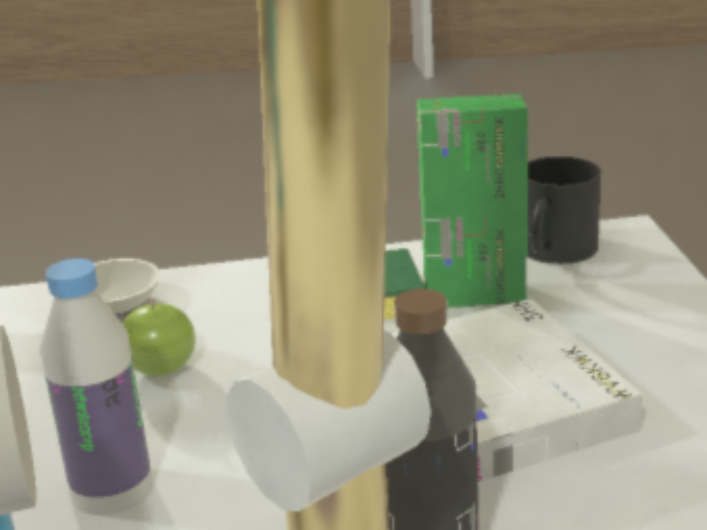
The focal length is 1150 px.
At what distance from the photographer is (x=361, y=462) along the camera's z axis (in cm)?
56.0

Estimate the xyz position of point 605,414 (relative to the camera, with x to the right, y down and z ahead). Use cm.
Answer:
(18.3, 10.8, 82.2)

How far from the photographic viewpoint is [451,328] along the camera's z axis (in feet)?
3.06

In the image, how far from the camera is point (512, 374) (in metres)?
0.86

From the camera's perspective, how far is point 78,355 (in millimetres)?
749

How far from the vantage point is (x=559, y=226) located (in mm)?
1079

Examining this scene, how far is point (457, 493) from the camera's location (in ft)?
2.24

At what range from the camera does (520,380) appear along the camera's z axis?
856 millimetres

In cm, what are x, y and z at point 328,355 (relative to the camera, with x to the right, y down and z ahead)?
(-1.1, 4.2, 53.3)

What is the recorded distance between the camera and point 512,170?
975mm

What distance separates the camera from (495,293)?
1027mm
